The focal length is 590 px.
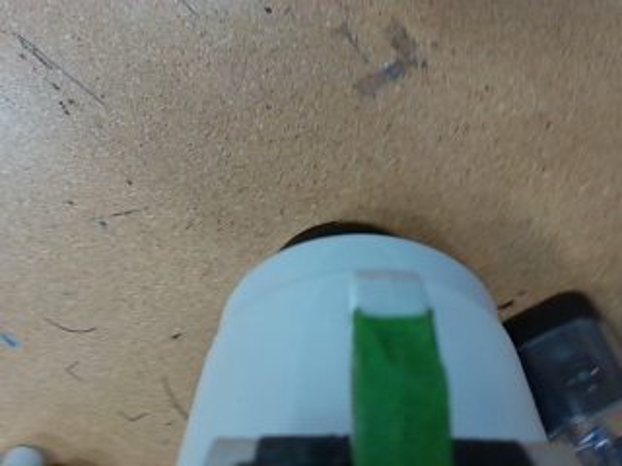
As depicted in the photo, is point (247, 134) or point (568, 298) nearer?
point (247, 134)

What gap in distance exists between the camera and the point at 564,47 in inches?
13.88

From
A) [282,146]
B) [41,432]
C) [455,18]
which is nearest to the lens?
[455,18]

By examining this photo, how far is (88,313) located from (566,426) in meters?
0.385

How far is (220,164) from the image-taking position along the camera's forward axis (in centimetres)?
39.8

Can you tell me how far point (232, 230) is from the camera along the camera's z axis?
431mm

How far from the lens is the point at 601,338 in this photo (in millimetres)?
440

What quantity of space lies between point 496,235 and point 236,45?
227mm

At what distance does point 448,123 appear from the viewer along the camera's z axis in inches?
15.01

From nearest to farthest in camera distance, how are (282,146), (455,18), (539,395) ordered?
(455,18), (282,146), (539,395)

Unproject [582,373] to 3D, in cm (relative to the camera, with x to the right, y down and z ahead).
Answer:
(19.5, 10.6, 44.7)

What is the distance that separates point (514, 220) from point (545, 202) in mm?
24

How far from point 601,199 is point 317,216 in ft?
0.649

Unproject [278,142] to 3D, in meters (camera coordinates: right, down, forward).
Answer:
(-0.028, -0.059, 0.389)

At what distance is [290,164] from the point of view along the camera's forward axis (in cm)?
39.8

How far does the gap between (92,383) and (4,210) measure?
7.37 inches

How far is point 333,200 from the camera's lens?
41.6 centimetres

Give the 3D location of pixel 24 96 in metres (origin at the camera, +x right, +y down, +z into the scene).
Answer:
(-0.183, -0.084, 0.370)

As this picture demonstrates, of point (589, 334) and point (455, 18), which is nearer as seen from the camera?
point (455, 18)

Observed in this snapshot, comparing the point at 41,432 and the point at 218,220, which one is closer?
the point at 218,220

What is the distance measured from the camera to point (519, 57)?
0.356 meters

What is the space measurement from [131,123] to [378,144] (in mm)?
159

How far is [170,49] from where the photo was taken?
352 millimetres
